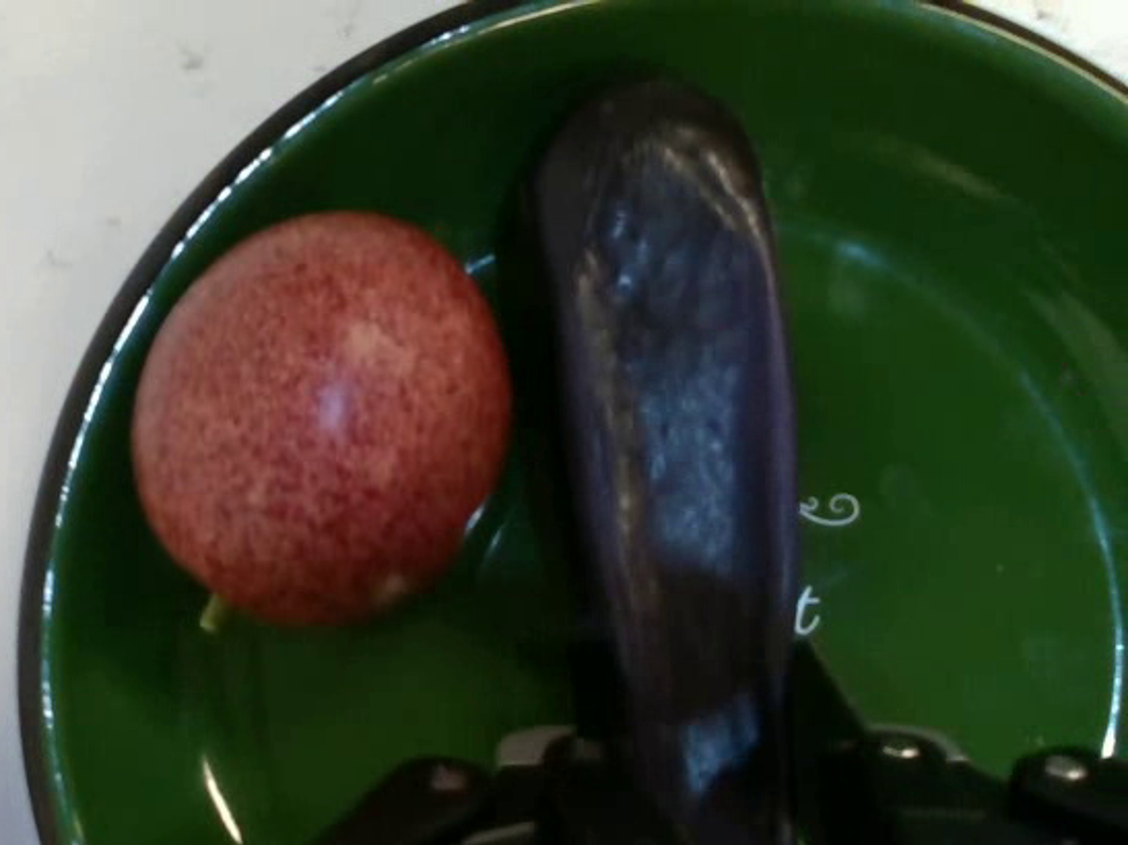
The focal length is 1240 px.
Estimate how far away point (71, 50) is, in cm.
24.7
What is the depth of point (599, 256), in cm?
16.8
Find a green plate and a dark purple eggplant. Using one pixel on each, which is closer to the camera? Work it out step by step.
Green plate: pixel (947, 155), depth ≈ 22.4 cm
Dark purple eggplant: pixel (654, 225), depth ≈ 16.7 cm
Comparison: 16.7 < 22.4
Closer: dark purple eggplant
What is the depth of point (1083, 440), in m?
0.228
